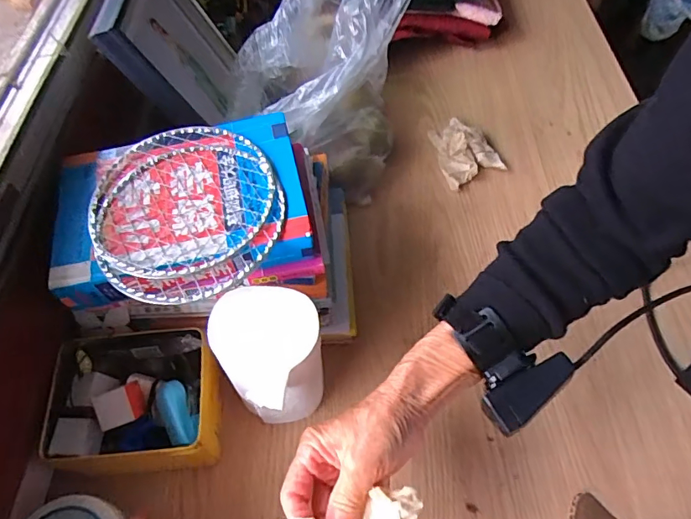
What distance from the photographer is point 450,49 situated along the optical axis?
2.431ft

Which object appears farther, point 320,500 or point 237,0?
point 237,0

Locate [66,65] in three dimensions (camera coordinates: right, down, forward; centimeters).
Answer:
(-26.0, -18.1, 42.2)

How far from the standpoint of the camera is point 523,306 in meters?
0.371

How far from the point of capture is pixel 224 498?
42.4cm

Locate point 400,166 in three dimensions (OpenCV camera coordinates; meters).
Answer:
(0.071, -0.122, 0.634)

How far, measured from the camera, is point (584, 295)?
36.2 cm

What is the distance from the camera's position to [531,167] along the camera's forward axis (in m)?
0.639

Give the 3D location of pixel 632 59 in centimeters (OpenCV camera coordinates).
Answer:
(86.9, -60.9, 152.7)

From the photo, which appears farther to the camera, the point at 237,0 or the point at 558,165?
the point at 237,0

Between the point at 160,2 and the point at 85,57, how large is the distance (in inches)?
4.75

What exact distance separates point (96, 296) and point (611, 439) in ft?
1.566

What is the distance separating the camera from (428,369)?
360 mm

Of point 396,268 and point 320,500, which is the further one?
point 396,268

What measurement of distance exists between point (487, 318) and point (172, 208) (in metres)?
0.269

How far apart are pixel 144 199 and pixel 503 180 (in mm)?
441

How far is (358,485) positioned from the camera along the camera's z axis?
0.320 meters

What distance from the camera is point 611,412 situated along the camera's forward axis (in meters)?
0.471

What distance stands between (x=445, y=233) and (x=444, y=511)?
0.300 m

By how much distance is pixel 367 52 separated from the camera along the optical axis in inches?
18.78

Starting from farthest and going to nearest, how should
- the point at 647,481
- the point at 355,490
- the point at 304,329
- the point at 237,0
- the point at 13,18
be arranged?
the point at 237,0, the point at 13,18, the point at 647,481, the point at 304,329, the point at 355,490

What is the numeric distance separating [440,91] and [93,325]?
589 millimetres

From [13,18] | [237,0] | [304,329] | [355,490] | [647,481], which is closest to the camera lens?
[355,490]
